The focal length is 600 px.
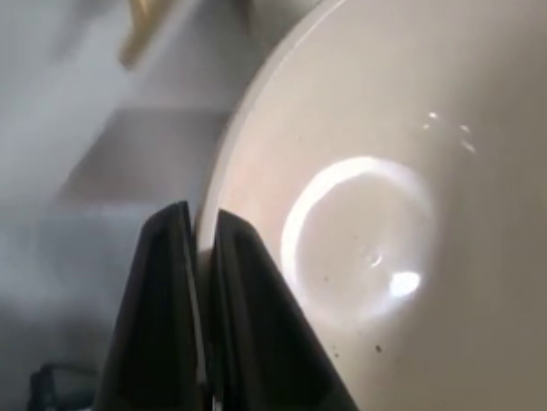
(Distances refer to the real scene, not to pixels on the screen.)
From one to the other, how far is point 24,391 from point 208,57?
50.9 centimetres

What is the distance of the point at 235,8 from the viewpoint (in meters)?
0.523

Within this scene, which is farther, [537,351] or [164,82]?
[164,82]

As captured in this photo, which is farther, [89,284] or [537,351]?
[89,284]

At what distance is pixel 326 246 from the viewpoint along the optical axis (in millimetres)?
179

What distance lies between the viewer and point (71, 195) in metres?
0.693

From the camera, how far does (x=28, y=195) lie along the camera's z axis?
55.6cm

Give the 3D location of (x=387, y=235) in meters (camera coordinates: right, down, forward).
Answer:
(0.033, 0.009, 0.187)

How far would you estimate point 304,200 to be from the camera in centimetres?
17.5

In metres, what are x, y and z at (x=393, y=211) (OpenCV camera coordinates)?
(0.034, 0.002, 0.187)

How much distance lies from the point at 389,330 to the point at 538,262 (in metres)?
0.045

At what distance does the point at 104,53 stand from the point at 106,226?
21.72 inches

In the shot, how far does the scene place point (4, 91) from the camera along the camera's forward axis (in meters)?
0.329

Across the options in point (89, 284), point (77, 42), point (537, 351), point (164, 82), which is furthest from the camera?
point (89, 284)

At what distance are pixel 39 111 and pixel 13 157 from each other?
86 mm

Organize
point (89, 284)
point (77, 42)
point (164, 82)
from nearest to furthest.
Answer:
1. point (77, 42)
2. point (164, 82)
3. point (89, 284)

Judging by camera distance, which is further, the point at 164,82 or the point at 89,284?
the point at 89,284

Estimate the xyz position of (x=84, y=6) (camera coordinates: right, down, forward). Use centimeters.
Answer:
(-8.8, -9.3, 27.0)

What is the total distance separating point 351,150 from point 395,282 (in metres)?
0.043

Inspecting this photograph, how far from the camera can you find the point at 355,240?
0.183 meters

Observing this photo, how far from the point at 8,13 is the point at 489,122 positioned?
203 millimetres

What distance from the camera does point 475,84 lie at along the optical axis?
175mm

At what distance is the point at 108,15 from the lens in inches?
11.10
